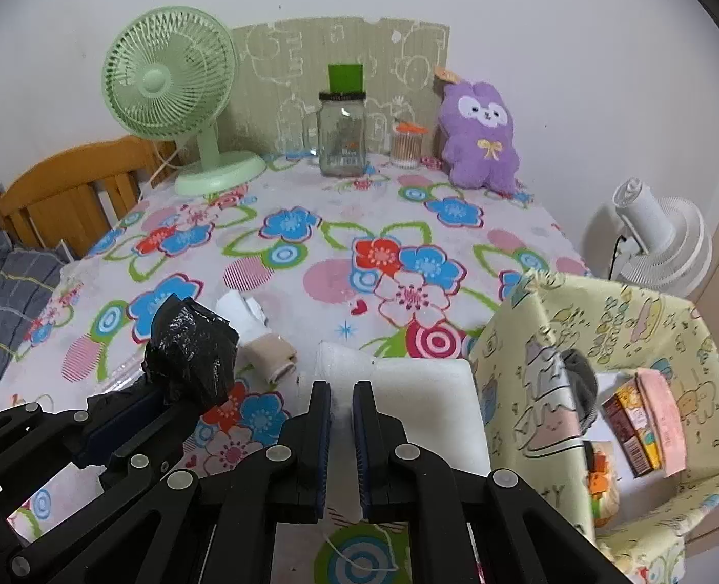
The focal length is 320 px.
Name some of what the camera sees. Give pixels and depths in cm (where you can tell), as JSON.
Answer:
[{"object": "rolled socks", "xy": [260, 339], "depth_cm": 22.0}, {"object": "yellow fabric bin", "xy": [613, 319]}, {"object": "white foam sheet", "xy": [419, 395], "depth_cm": 13.4}]

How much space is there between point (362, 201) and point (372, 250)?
11.9 cm

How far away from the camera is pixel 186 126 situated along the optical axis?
0.36 m

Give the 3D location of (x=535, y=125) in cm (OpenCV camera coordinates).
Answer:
(36.6, -34.7, 51.0)

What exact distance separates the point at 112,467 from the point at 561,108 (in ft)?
2.58

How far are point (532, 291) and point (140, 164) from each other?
752mm

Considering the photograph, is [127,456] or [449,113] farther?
[449,113]

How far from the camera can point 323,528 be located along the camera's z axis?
0.14 m

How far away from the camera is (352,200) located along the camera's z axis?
420 millimetres

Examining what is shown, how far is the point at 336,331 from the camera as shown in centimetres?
25.0

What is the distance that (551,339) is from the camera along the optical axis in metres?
0.12

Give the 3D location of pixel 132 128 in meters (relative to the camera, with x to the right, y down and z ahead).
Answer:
(-0.336, -0.257, 0.338)

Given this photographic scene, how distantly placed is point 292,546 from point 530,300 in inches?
7.22

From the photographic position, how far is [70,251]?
0.67 meters

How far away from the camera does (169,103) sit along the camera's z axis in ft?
1.02

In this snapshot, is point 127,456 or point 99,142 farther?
point 99,142

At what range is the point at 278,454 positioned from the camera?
0.247 ft

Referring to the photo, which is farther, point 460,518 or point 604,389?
point 604,389
